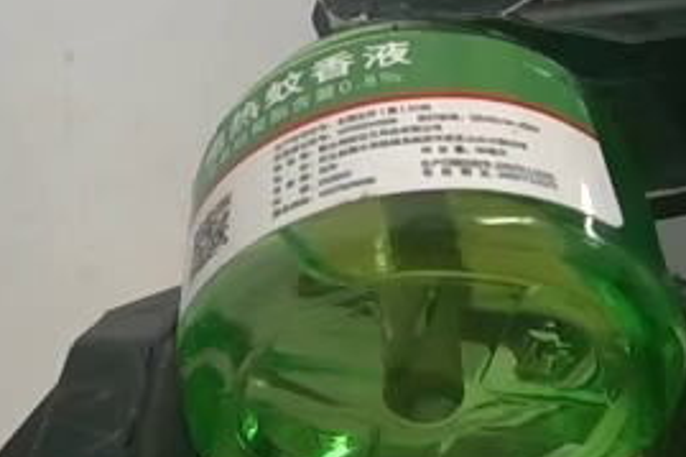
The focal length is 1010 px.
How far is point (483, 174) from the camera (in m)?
0.071
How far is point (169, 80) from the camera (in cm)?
42.9
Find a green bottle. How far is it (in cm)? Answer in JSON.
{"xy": [432, 322], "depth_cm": 7.6}
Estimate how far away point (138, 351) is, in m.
0.079
